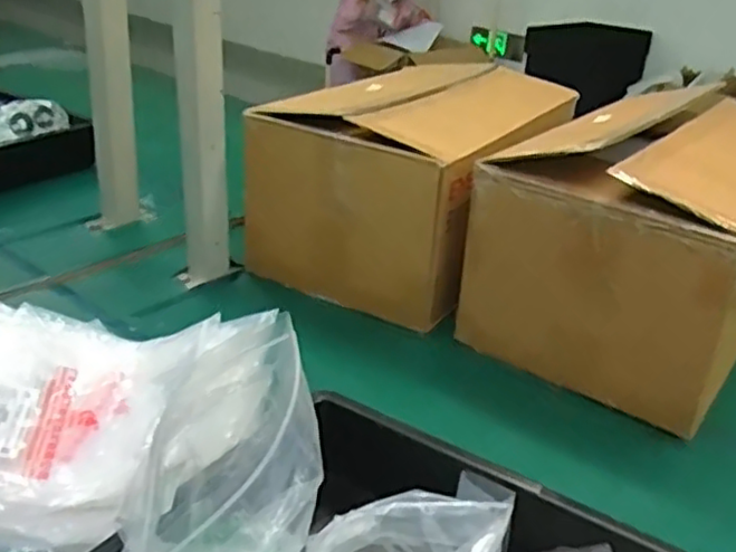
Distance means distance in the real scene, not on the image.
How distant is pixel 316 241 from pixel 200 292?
171 millimetres

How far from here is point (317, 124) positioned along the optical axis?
896mm

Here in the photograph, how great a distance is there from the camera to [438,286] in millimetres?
904

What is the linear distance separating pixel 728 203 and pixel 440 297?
0.348 meters

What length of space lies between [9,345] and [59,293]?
0.205m

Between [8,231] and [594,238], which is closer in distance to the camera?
[594,238]

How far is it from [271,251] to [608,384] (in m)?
0.482

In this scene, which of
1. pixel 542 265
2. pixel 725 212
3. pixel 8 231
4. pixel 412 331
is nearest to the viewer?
pixel 725 212

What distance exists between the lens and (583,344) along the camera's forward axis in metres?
0.788

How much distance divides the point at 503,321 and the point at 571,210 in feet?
0.544

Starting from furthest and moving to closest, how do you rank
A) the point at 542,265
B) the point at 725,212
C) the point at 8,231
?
the point at 8,231 → the point at 542,265 → the point at 725,212

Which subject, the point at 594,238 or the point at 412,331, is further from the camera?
the point at 412,331

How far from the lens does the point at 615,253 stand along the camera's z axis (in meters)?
0.725

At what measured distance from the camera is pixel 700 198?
69.8 cm

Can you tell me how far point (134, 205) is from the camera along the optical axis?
1.118 meters

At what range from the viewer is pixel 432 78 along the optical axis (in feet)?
3.787

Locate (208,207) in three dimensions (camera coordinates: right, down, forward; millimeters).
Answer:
(-213, -92, 1000)

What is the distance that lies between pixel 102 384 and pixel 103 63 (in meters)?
0.503

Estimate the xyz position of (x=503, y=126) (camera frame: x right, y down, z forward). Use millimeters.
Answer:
(184, -202, 993)

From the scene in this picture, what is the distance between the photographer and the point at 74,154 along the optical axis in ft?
4.165

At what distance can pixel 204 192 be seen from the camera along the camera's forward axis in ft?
3.230

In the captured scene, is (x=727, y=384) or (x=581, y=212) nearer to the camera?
(x=581, y=212)

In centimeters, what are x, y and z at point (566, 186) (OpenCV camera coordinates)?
(20.4, -9.2, 74.5)
